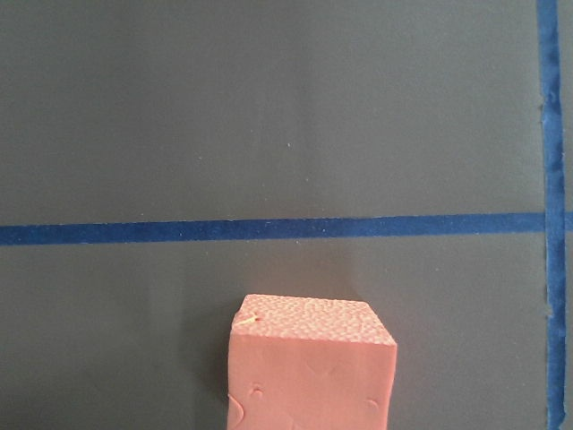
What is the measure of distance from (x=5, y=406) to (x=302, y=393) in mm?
160

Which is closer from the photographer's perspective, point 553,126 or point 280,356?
point 280,356

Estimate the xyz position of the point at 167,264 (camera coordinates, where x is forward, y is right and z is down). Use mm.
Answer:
(207, -59, 23)

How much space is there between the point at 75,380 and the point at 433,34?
0.809 feet

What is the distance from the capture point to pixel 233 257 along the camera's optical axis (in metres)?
0.207

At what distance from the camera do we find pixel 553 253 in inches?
8.17

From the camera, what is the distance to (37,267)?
20.7 cm

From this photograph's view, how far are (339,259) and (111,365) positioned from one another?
12.6 centimetres

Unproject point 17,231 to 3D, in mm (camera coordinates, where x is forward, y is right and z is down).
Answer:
(206, -134, 7)

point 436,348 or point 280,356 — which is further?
point 436,348

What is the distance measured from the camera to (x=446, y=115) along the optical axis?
0.205 metres

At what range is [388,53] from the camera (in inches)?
8.04

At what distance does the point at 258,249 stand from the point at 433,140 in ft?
0.335

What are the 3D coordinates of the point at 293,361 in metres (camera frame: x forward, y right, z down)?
(0.151, 0.002, 0.052)

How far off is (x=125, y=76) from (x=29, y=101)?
0.050m

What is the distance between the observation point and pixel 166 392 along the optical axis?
20.8cm

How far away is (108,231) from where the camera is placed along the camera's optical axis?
0.206 m

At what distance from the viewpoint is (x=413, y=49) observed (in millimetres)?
204

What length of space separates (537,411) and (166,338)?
191 mm

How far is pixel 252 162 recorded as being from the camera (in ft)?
0.673

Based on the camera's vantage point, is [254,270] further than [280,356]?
Yes
